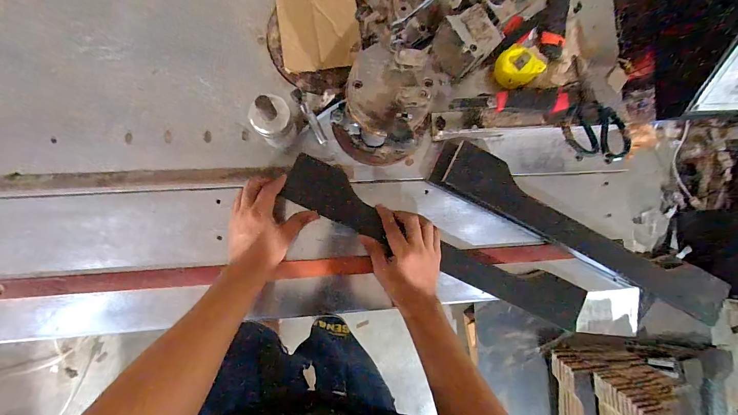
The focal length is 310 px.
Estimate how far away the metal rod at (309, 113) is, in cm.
49.7
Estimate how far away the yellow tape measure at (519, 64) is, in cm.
54.6
